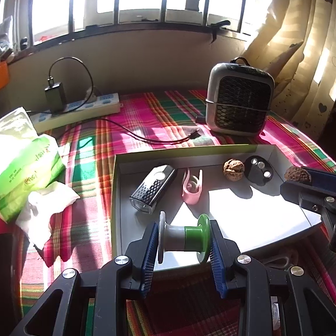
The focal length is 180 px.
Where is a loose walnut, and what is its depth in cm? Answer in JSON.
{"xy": [233, 166], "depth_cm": 22.1}
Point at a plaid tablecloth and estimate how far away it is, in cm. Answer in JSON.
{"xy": [88, 214], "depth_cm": 18.6}
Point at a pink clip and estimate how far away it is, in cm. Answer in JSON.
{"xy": [192, 183], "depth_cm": 21.4}
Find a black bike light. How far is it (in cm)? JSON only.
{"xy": [153, 188], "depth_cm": 19.1}
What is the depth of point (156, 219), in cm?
18.9
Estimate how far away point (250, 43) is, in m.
0.415
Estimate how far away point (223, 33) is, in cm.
43.9
